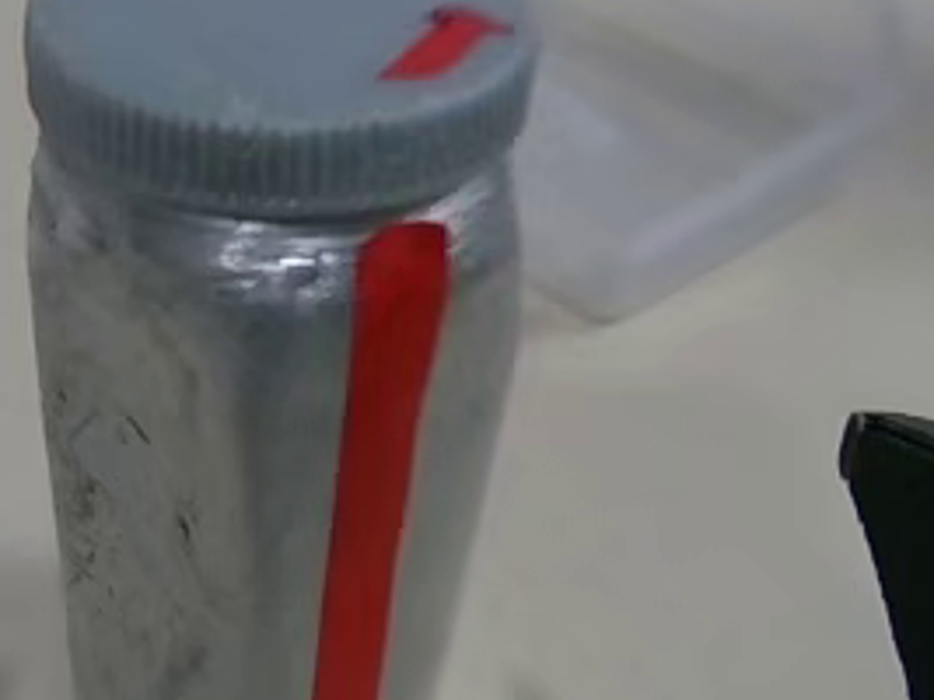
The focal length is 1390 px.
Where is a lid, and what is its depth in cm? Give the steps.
Pixel: (225, 61)
Opposite edges: (29, 64), (533, 64)
Span in the image = 533 - 29 = 504 px
Physical span ≈ 4.2 cm
Distance from the camera = focal length * physical span / span in the image = 1390 * 4.2 / 504 = 11.6 cm
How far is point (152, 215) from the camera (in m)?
0.113
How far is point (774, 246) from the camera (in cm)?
29.1
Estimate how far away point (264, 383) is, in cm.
11.8
